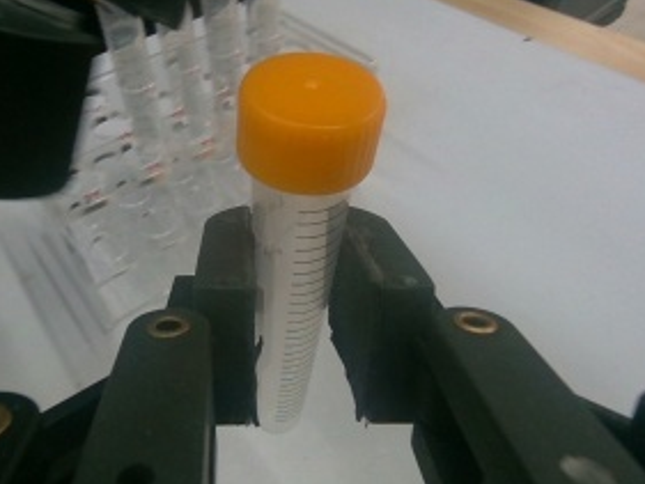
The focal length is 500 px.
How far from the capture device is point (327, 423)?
0.191 meters

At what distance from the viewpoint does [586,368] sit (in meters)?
0.216

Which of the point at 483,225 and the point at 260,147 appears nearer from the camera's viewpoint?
the point at 260,147

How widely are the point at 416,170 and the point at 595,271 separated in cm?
10.1

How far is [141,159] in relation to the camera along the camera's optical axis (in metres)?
0.185

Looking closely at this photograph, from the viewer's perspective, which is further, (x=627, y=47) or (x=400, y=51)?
(x=627, y=47)

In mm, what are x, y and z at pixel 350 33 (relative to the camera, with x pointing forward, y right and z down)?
(401, 20, -164)

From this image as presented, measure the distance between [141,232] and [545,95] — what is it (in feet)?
0.919

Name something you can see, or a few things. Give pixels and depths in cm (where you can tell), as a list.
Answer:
- orange cap (311, 118): 5.7 cm
- clear graduated tube (299, 290)

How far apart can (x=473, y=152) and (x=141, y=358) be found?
0.280 meters

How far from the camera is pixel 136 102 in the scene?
0.681ft

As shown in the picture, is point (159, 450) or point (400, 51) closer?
point (159, 450)

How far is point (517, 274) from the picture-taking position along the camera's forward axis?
0.247m

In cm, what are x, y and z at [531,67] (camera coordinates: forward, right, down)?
(37.5, 14.5, -12.2)

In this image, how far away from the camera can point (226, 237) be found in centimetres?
8.2

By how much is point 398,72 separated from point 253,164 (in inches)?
12.85

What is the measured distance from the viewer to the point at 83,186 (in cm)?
17.4

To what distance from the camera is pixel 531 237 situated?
264mm
